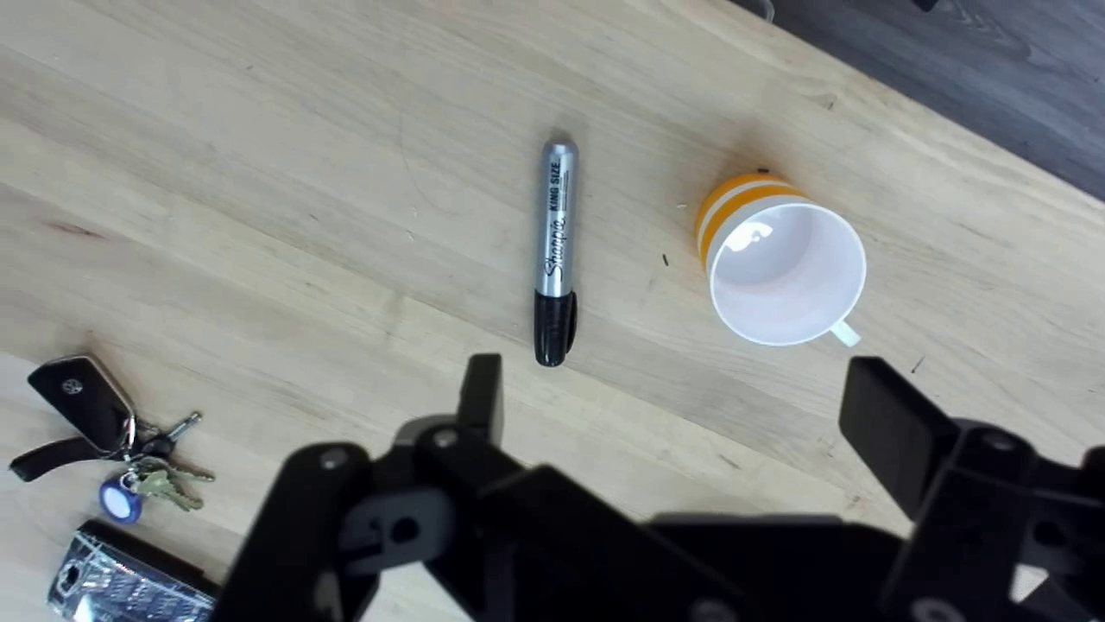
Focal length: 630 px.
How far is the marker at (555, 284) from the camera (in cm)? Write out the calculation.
Physical size ≈ 14.1 cm
Endpoints: (555, 366), (556, 136)
Size in pixels = sqrt((556 - 555)^2 + (366 - 136)^2) = 230 px
Distance = focal length * physical size / size in pixels = 630 * 14.1 / 230 = 38.6 cm
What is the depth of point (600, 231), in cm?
38.5
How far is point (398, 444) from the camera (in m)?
0.121
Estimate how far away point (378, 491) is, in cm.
10.9
